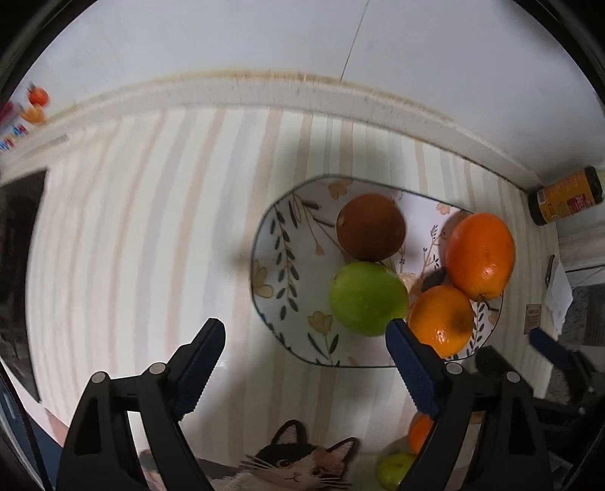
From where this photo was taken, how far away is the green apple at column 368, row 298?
5.7 inches
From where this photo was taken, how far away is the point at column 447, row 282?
8.2 inches
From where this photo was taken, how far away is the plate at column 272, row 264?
7.1 inches
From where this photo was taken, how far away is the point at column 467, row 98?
6.3 inches
